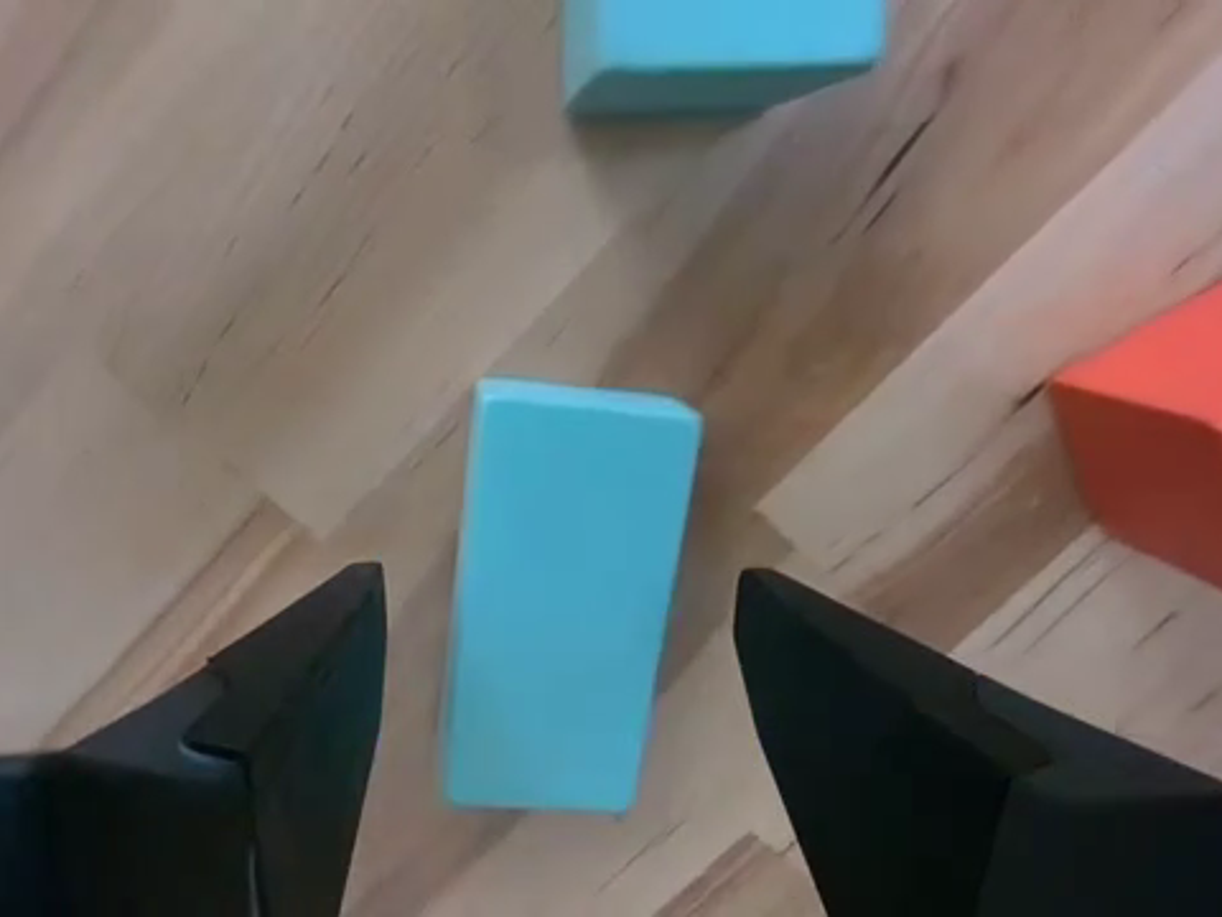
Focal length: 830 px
Pick the light blue cube located at [581, 472] as your reference: is the red-orange block located at [1185, 408] to the left or to the right in the frame?
Answer: Right
Does the light blue cube located at [581, 472] have a width smaller than 0.5 in?
Answer: No
